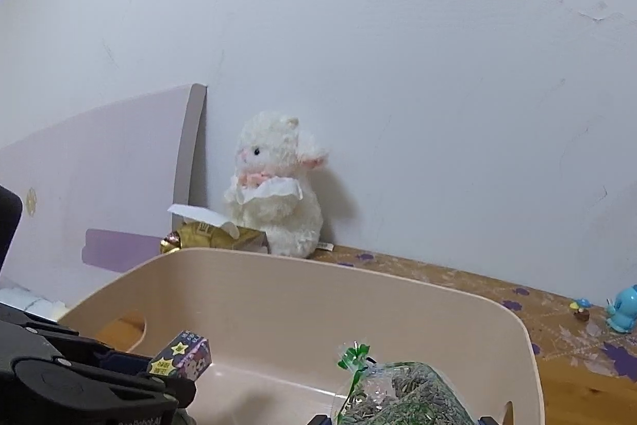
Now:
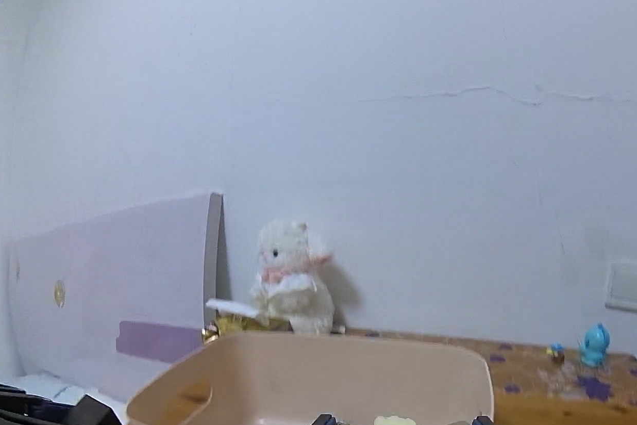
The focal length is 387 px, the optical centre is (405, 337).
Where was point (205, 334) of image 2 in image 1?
[165, 245]
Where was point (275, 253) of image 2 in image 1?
[256, 151]
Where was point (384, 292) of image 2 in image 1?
[384, 208]
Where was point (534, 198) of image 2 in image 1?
[581, 124]
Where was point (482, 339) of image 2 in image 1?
[495, 278]
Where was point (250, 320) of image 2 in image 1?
[216, 230]
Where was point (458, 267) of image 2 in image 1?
[477, 190]
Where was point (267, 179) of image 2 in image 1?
[260, 68]
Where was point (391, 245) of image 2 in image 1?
[399, 153]
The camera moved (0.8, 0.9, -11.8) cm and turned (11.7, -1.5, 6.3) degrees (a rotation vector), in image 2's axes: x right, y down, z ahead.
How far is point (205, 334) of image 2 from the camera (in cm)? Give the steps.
Same point in image 1: (165, 245)
Lens distortion: too large to triangulate
Depth ≈ 59.8 cm
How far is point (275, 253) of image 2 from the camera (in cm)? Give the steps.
Same point in image 1: (256, 151)
Lens distortion: too large to triangulate
Depth ≈ 63.7 cm
